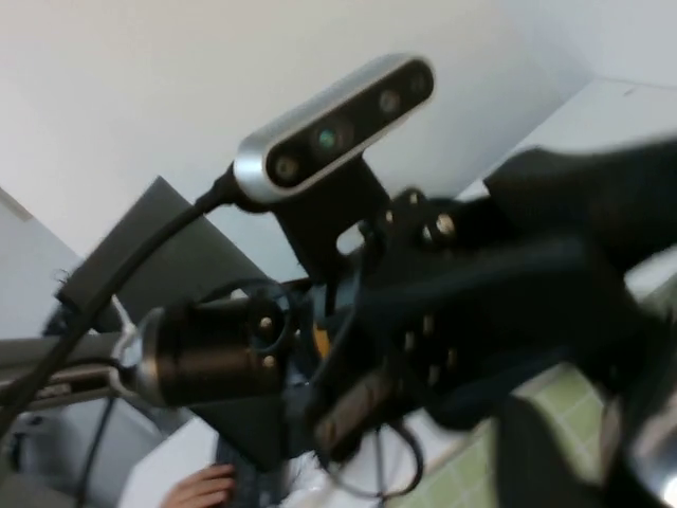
Q1. Work out how far the spot at x=378, y=116 is from the camera's viewpoint.
(A) 19.5 inches
(B) 9.5 inches
A1. (B) 9.5 inches

Q2. Is the distance from the camera to the spot at x=389, y=204 smaller than the distance from the camera to the spot at x=222, y=490?
(A) No
(B) Yes
A2. (B) Yes

Q3. Estimate the camera's range to the spot at x=643, y=73.
(A) 38.7 inches
(B) 66.6 inches
A3. (A) 38.7 inches

Q4. What distance is the spot at x=327, y=118 from the camera at?
(A) 4.9 inches
(B) 9.1 inches
A4. (B) 9.1 inches

Q5. What's the depth of the spot at x=248, y=54 in this frame?
(A) 44.1 inches
(B) 71.7 inches
(C) 16.7 inches
(D) 27.2 inches
A5. (A) 44.1 inches

Q6. Distance of the spot at x=280, y=53 from the lens?
(A) 76.3 inches
(B) 44.3 inches
(C) 25.8 inches
(D) 15.0 inches
A6. (B) 44.3 inches

